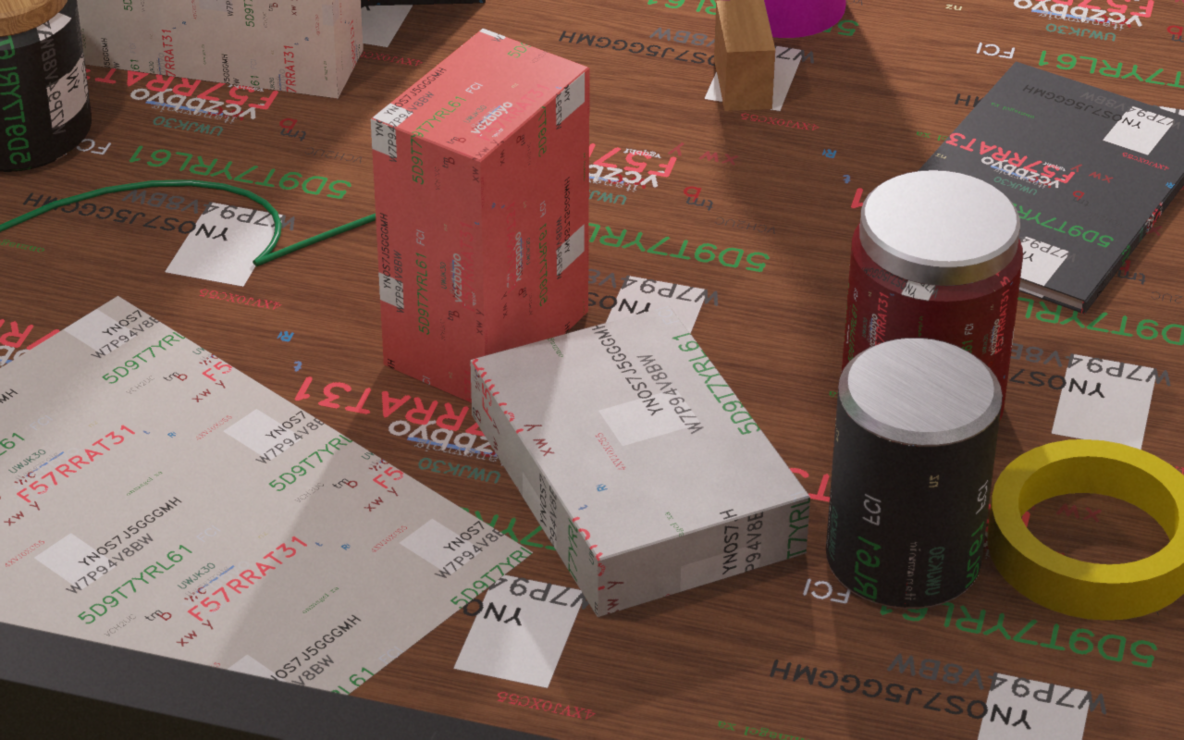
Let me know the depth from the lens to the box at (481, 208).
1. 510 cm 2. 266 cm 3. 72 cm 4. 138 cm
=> 4
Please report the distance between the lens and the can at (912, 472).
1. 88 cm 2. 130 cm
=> 2
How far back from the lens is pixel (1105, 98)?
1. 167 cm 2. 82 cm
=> 1
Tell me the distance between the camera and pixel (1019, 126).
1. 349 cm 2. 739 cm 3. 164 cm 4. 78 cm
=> 3
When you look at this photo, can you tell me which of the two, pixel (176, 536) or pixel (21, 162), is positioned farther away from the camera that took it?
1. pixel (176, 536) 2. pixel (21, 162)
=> 2
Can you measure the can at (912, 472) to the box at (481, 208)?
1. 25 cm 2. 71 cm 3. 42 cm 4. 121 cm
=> 1
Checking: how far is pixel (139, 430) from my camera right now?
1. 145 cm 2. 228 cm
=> 1
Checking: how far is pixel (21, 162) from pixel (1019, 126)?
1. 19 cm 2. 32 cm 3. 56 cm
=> 3
